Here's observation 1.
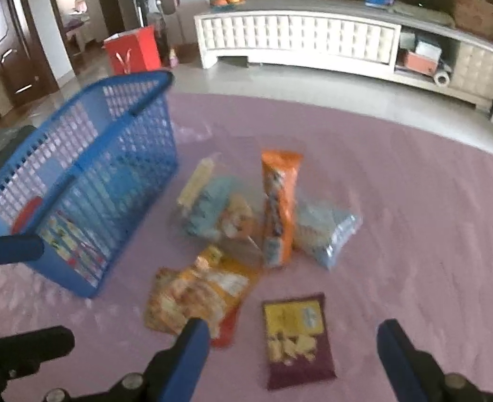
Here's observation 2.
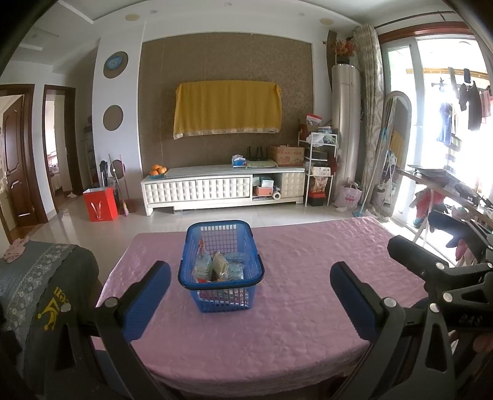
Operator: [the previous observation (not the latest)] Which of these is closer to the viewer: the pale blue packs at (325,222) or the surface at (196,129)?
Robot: The pale blue packs at (325,222).
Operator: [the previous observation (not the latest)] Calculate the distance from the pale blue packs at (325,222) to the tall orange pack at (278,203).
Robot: 2.2 inches.
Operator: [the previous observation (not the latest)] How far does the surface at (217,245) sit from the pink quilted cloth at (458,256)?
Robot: 9.6 inches.
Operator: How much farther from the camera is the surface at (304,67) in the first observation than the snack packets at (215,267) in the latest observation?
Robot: 41.5 inches.
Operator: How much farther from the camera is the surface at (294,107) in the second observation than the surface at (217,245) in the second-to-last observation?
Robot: 65.3 inches.
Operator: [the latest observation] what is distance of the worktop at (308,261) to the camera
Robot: 22.7 inches.
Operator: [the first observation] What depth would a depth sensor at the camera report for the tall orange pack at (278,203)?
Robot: 9.3 inches.
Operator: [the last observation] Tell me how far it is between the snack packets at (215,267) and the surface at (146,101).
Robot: 80.1 inches.
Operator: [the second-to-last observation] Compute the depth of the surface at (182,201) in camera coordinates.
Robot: 11.1 inches.
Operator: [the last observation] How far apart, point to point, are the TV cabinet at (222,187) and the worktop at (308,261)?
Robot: 54.6 inches.
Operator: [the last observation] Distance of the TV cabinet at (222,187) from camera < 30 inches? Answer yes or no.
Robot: No.
